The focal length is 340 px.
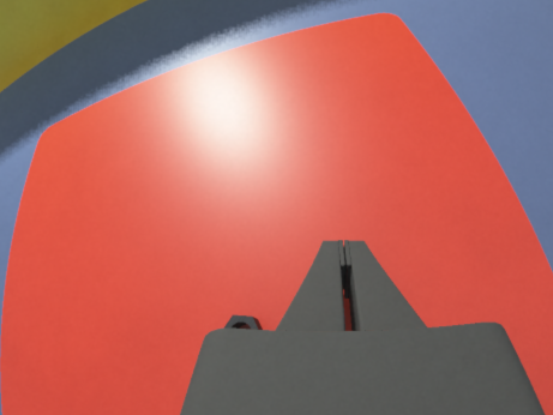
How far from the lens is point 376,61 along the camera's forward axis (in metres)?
0.210

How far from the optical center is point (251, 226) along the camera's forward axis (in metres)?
0.174

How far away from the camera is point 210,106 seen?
22.6 centimetres

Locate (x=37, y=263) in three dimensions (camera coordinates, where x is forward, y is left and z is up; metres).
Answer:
(0.203, 0.173, -0.040)

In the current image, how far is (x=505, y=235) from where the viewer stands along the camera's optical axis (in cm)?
13.7

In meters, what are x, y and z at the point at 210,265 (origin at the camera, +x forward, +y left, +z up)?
(0.170, 0.034, -0.029)

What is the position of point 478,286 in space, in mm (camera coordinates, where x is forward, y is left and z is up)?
(131, -89, -36)

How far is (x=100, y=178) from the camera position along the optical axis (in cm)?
22.3

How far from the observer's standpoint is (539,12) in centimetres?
20.7

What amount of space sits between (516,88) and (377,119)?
0.103m

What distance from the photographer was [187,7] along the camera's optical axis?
32.3 centimetres

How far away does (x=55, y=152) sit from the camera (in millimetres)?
256

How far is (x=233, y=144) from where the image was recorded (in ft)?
0.668
